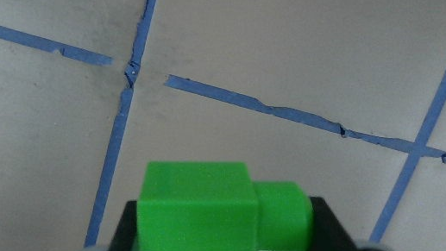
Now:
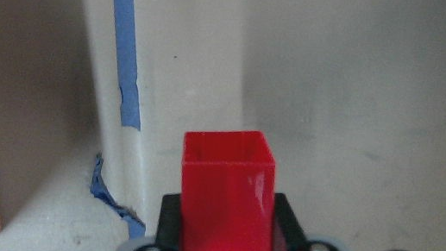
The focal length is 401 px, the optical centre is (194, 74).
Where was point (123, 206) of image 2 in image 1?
out of view
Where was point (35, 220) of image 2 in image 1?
out of view
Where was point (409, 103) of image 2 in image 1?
out of view
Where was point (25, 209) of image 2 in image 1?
out of view
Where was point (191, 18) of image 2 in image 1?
out of view
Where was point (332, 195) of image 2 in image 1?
out of view
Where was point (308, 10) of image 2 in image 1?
out of view
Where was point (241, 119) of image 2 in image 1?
out of view
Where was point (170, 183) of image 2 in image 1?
out of view
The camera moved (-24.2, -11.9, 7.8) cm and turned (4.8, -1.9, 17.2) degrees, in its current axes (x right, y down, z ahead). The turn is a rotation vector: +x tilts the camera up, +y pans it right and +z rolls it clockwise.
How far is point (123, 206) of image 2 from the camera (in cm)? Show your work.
Same point in image 1: out of view, so can't triangulate
Depth ≈ 22.5 cm
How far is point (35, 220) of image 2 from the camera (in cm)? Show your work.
Same point in image 1: out of view, so can't triangulate
Depth ≈ 22.7 cm
